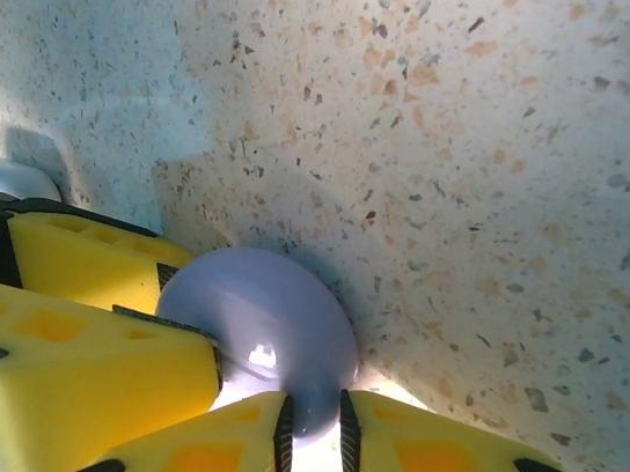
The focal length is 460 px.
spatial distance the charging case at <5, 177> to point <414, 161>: 0.161 meters
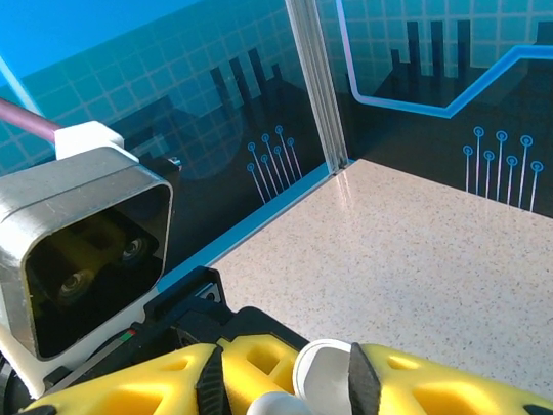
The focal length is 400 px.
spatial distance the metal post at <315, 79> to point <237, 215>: 0.332 meters
